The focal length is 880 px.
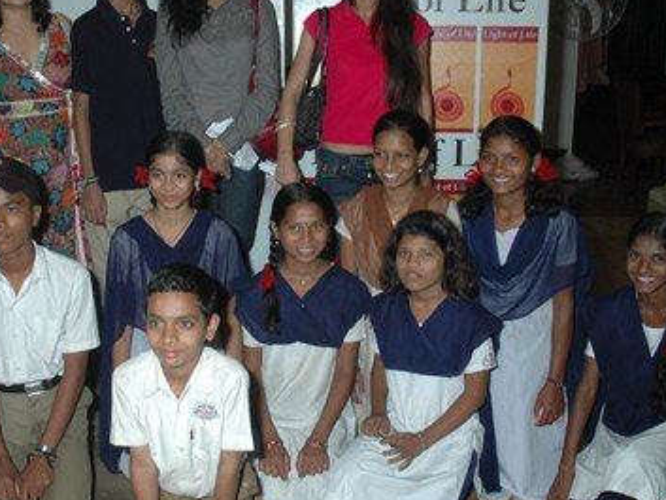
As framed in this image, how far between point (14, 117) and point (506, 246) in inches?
65.1

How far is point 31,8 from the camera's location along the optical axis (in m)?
2.88

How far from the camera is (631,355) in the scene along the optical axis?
96.3 inches

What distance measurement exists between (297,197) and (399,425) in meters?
0.71

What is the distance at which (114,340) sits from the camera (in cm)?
255

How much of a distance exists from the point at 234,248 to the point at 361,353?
520 mm

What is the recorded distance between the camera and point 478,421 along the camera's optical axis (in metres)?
2.53

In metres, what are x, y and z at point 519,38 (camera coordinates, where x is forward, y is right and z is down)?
(3.80, 0.79, -0.89)

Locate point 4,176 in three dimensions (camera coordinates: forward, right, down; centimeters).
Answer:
(229, -87, -20)

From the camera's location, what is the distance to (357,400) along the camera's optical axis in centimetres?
278

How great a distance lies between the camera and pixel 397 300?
2.49 meters

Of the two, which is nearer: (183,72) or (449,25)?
(183,72)

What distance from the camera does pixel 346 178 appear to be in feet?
9.74

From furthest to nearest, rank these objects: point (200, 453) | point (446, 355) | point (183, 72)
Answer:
1. point (183, 72)
2. point (446, 355)
3. point (200, 453)

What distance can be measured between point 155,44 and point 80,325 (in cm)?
103

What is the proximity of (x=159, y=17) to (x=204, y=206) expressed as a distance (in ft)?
2.15

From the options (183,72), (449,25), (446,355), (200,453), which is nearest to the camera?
(200,453)

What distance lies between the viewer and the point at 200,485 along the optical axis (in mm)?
2096

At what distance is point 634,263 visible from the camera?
95.0 inches

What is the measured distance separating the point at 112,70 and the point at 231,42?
406 mm

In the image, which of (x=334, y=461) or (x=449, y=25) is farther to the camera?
(x=449, y=25)

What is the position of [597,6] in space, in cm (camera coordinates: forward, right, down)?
(743, 217, -200)

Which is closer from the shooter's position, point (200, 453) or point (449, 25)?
point (200, 453)
